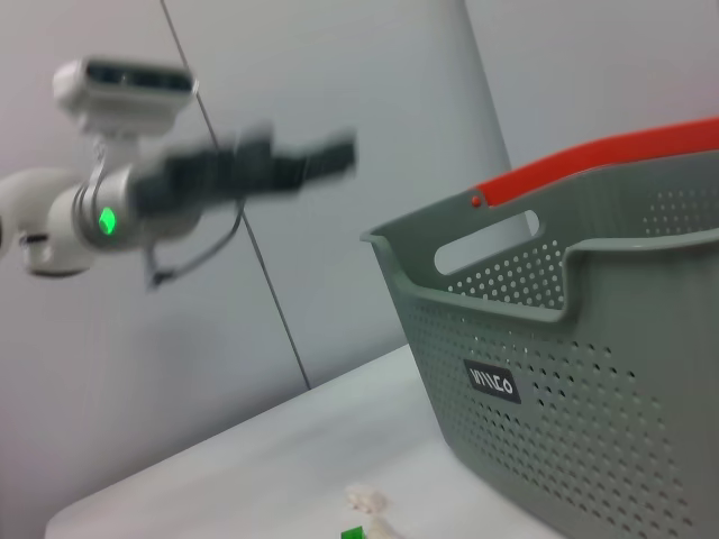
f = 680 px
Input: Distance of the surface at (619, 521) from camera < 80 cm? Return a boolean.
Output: true
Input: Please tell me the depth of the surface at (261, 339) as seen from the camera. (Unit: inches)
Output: 32.5 in
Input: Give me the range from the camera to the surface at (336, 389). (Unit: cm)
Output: 80.4 cm
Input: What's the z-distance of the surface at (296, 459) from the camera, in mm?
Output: 655 mm
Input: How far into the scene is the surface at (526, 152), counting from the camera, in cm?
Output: 82.8 cm
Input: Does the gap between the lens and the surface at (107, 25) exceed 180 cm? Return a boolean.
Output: false
